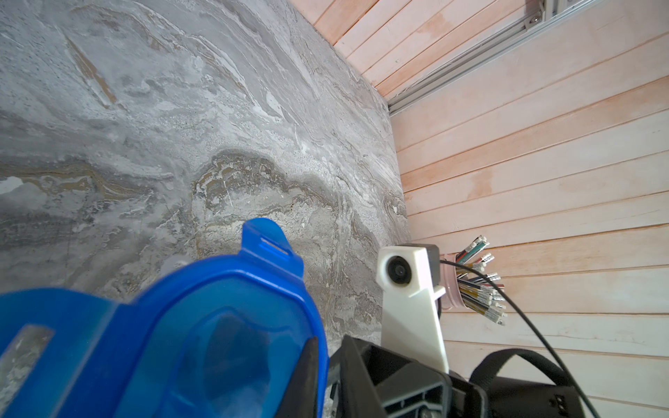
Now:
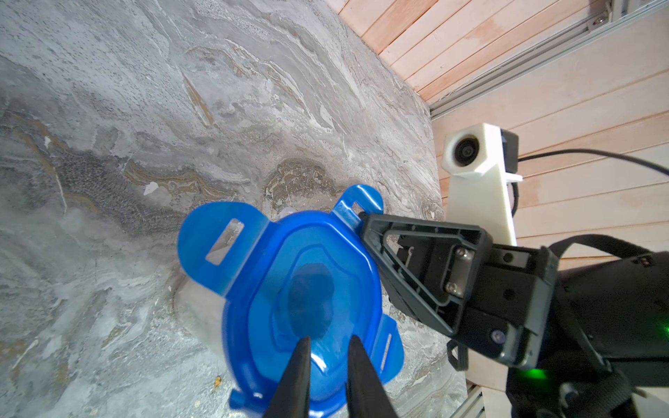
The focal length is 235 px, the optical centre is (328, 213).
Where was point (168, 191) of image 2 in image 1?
[41, 189]
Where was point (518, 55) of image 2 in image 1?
[466, 52]
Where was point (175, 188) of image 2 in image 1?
[53, 185]
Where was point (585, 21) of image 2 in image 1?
[522, 20]
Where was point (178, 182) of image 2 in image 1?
[59, 177]
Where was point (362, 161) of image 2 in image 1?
[318, 154]
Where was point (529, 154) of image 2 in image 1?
[481, 146]
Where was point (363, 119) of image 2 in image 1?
[318, 110]
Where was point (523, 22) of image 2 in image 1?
[469, 18]
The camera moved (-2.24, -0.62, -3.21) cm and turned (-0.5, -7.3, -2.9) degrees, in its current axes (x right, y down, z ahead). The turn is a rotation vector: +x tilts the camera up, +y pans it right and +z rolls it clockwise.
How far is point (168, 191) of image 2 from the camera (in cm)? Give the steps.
Match in image 1: (41, 189)
Lens distortion: small
Corrected for the turn = (41, 189) rotated by (0.5, 7.3, 2.9) degrees = (107, 178)
Parallax in x = 107 − 168 = -61 px
Pixels from centre = 107 − 328 = -221 px
Depth = (focal length × move right − pixels from centre × move ahead) ÷ parallax = (235 × (-2.24) − (-221) × (-3.21)) ÷ (-61) = (-526.4 − 709.41) ÷ (-61) = -1235.81 ÷ (-61) = 20.3 cm
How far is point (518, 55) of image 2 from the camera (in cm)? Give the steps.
Match in image 1: (466, 52)
Lens distortion: small, but non-square pixels can throw off triangulation
Depth ≈ 56.3 cm
